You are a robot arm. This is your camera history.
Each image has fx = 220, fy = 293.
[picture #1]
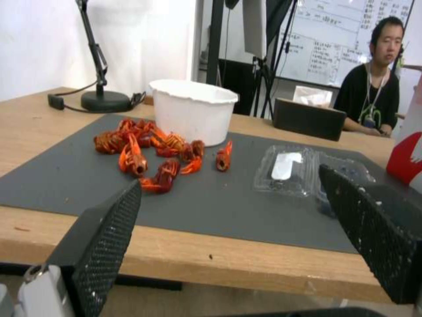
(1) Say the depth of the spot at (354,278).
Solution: 25.0 cm.
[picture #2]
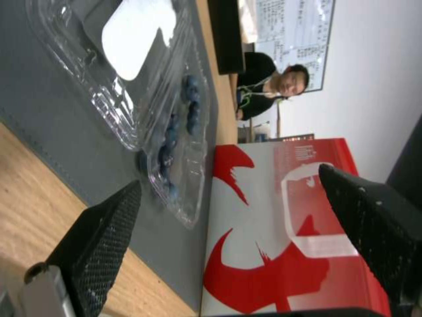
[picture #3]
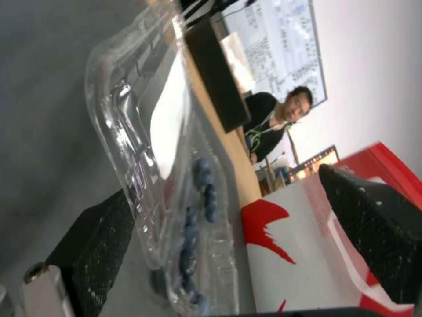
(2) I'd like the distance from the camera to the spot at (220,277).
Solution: 26.3 cm.
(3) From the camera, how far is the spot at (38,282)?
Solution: 6.3 cm.
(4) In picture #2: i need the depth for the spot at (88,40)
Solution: 15.8 cm.
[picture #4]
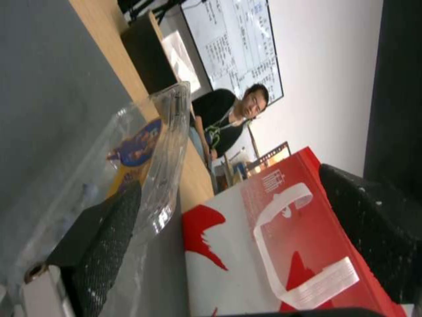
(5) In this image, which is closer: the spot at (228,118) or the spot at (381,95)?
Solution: The spot at (228,118).
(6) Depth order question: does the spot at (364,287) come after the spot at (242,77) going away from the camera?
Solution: Nope.
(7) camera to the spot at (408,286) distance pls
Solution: 6.9 cm.
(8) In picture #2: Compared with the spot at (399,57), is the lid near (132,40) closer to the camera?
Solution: Yep.
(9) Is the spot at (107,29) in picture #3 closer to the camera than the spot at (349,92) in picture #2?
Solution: Yep.
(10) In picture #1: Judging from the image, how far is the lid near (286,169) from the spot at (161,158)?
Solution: 24.4 cm.
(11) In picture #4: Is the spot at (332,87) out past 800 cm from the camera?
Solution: Nope.
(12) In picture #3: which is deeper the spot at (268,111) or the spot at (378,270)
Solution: The spot at (268,111).
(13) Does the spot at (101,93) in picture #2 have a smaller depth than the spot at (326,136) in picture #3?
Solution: Yep.
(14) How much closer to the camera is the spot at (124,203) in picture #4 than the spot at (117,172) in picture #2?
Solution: 8.0 cm.
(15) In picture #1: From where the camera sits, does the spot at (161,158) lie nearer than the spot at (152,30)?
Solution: Yep.
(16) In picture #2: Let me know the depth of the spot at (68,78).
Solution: 14.1 cm.
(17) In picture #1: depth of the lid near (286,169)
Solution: 40.9 cm.
